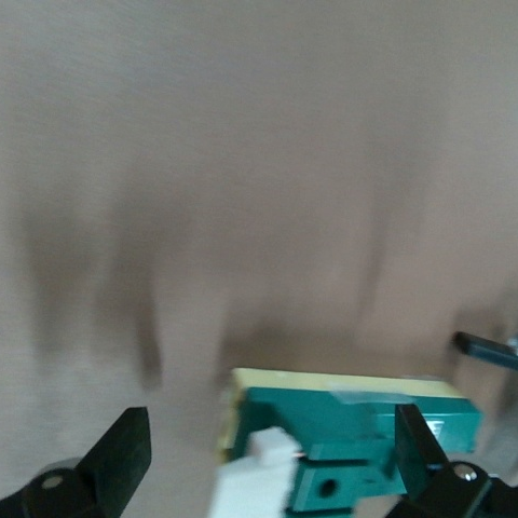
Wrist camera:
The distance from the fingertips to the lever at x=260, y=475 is 3 centimeters.
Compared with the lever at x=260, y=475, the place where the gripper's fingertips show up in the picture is higher.
